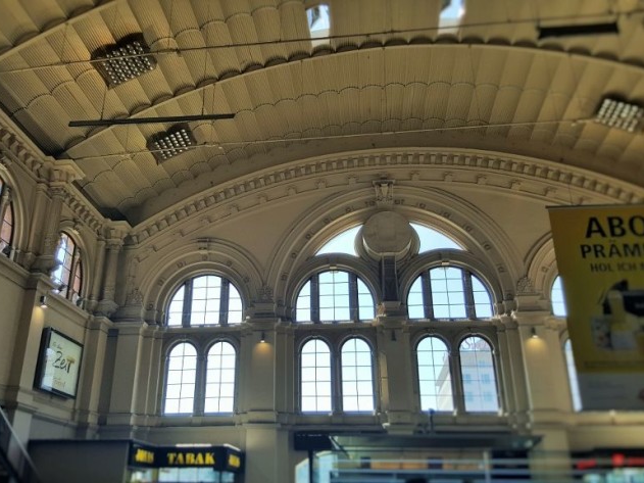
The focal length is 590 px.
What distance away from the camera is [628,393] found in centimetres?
927

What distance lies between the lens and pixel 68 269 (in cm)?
1684

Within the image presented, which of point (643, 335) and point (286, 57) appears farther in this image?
point (286, 57)

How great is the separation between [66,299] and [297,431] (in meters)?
7.37

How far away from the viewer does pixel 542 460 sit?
978cm

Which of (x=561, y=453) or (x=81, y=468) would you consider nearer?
(x=561, y=453)

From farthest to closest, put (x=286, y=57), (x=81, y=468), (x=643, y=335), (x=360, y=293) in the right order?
(x=360, y=293)
(x=286, y=57)
(x=81, y=468)
(x=643, y=335)

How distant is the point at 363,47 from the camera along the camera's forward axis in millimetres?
15039

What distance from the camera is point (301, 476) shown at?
1610 cm

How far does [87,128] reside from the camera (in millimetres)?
15749

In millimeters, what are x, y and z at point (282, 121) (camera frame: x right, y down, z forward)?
(-1207, -3631, 17759)

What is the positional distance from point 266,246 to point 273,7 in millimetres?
7554

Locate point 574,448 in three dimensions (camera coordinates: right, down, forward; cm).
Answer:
(630, 519, 1513)

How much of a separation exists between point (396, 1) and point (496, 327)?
9461mm

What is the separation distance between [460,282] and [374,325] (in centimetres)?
302

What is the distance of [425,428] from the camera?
16.0 meters

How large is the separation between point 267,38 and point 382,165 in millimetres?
6256

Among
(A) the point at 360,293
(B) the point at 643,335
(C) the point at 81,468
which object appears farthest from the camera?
(A) the point at 360,293

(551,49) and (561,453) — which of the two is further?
(551,49)

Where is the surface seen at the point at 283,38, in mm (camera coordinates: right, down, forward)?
(-961, -5002, 14509)

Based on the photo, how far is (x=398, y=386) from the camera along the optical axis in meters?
16.6

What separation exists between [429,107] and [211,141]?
21.6ft

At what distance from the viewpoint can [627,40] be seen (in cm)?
1401
